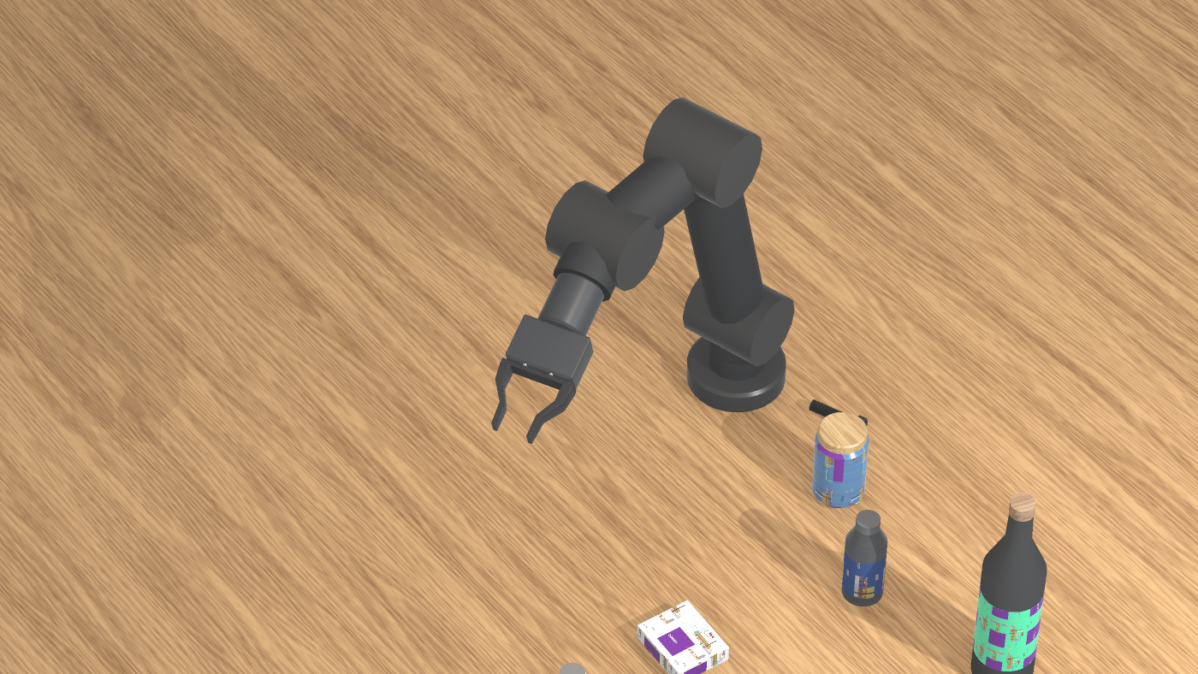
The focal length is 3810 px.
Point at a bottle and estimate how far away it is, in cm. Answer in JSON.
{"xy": [1011, 597], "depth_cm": 446.1}
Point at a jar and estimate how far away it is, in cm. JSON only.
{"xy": [840, 460], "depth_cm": 472.2}
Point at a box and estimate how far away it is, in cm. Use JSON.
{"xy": [683, 641], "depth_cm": 460.8}
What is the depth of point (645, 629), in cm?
462.1
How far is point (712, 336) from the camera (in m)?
4.846
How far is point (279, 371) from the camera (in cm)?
495.6
